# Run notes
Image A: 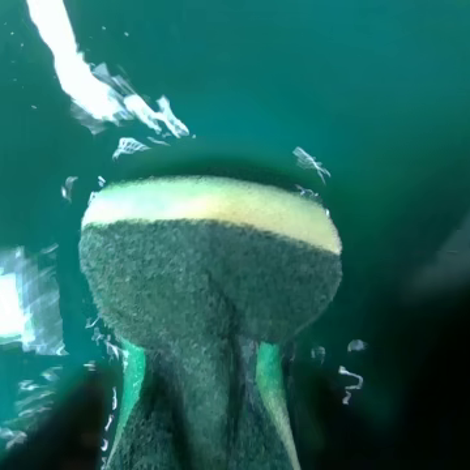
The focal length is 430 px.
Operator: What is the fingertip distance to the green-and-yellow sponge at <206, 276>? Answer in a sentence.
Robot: Distance is 1.2 inches.
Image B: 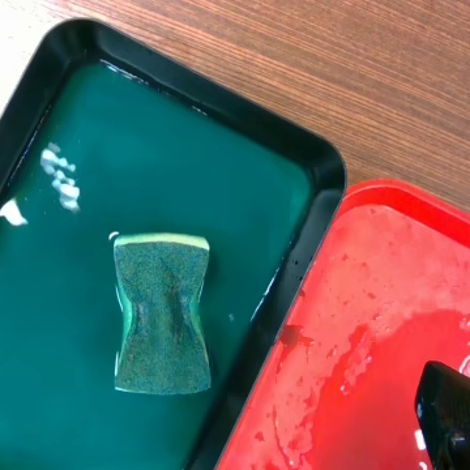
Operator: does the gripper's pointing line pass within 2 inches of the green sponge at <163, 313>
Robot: Nope
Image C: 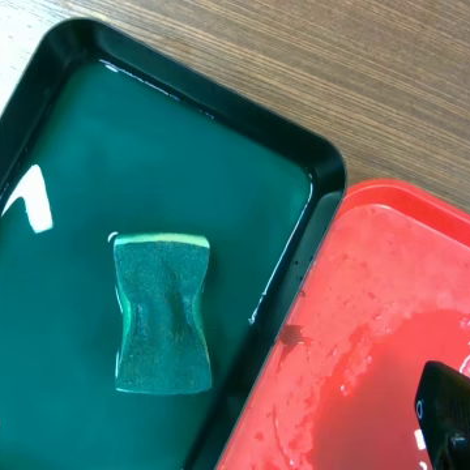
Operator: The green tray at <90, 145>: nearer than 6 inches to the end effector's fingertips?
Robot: Nope
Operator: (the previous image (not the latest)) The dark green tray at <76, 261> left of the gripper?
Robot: Yep
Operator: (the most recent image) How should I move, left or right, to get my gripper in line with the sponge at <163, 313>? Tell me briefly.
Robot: Looks like left.
